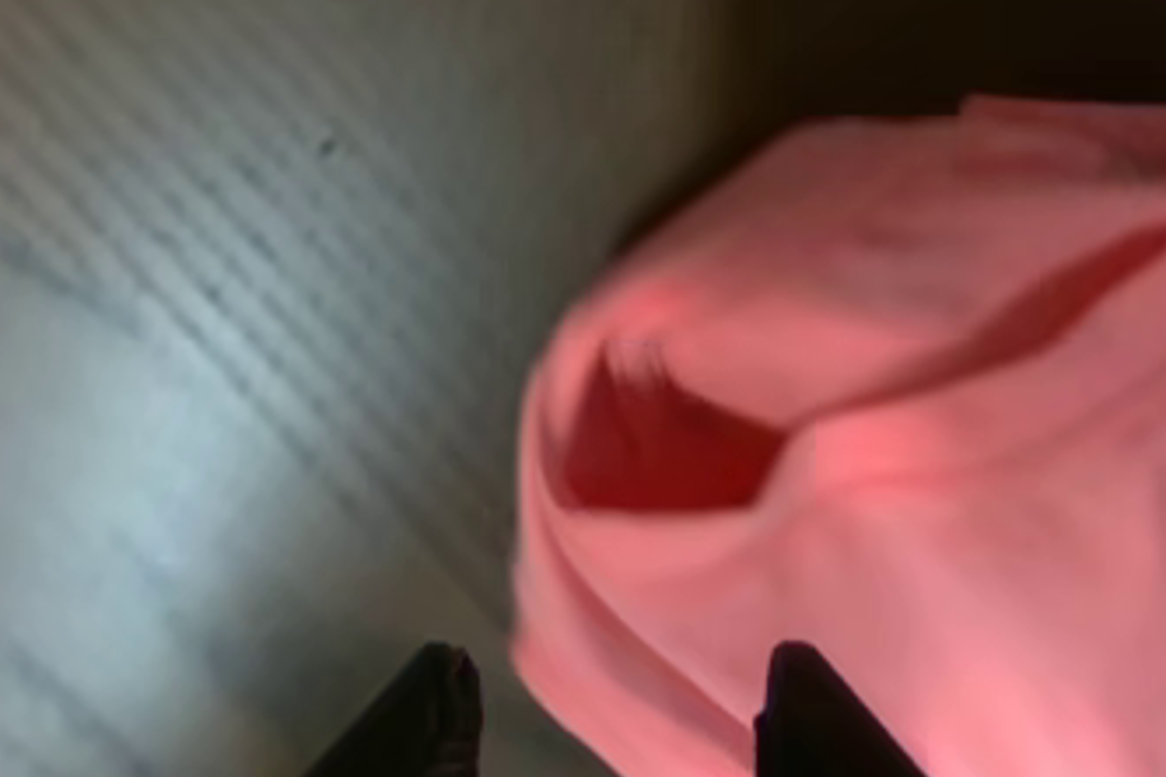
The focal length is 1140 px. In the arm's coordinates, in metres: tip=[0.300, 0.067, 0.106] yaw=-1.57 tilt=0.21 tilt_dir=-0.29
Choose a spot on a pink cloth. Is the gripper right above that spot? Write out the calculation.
Pink cloth: pixel (1164, 418)
Where the gripper would land: (558, 332)
Offset right in the picture ≈ 0.102 m
Offset up in the picture ≈ -0.010 m
Picture right, in the arm's axes = (cos(yaw), sin(yaw)) = (cos(-1.57), sin(-1.57)) = (0.001, -1.000)
Picture up, in the arm's axes = (-sin(yaw), cos(yaw)) = (1.000, 0.001)
Move = offset right × picture right + offset up × picture up = 0.102 × (0.001, -1.000) + (-0.010) × (1.000, 0.001) = (-0.010, -0.102) m
Target = tip + move = (0.300, 0.067) + (-0.010, -0.102) = (0.290, -0.035) m
Distance to move = √((-0.010)² + (-0.102)²) = 0.102 m
Lined up (within 0.02 m)? 0.102 ≥ 0.02, so no
